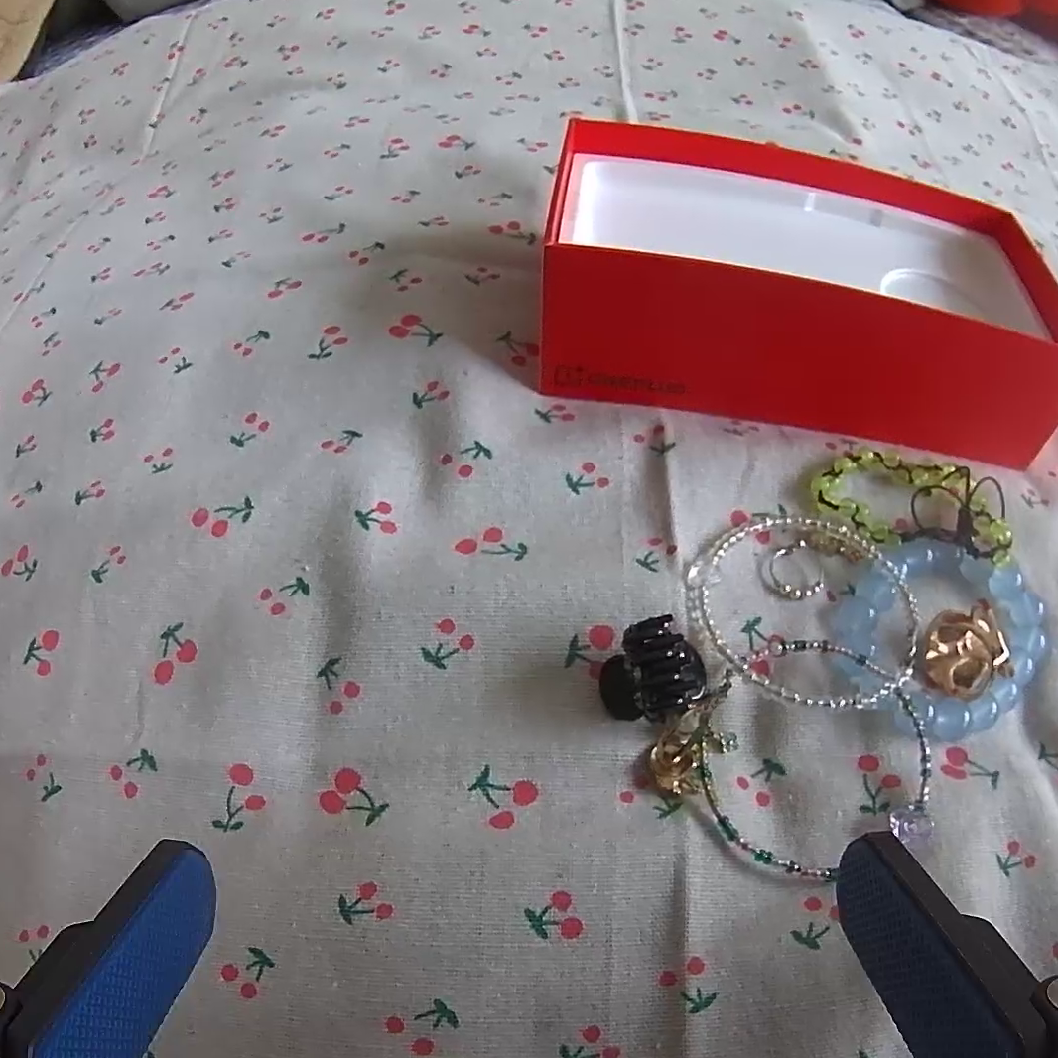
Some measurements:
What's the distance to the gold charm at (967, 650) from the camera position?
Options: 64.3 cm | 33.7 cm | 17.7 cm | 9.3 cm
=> 17.7 cm
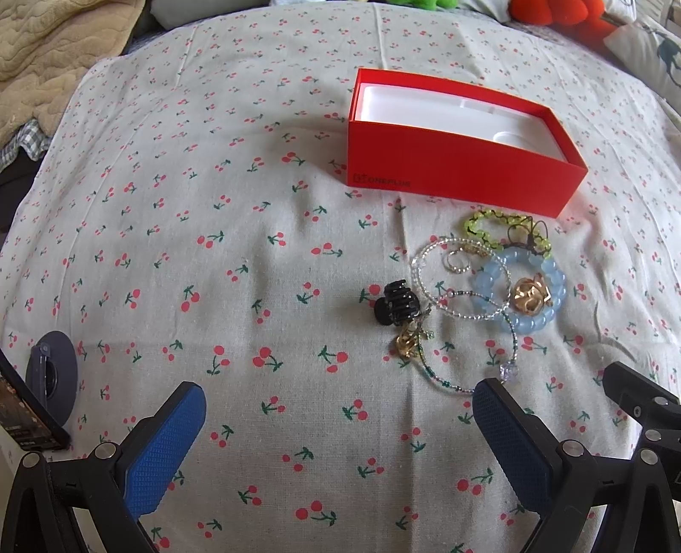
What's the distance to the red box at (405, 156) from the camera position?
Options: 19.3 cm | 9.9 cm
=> 19.3 cm
